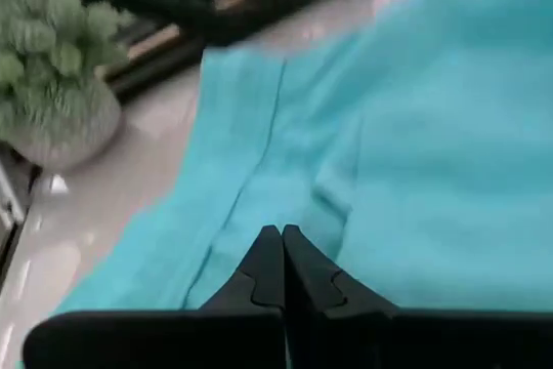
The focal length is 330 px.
the turquoise cloth at [384, 139] L-R distance from jaws ... right: 0.058 m
the turquoise cloth at [384, 139] axial distance ahead of gripper ... 0.068 m
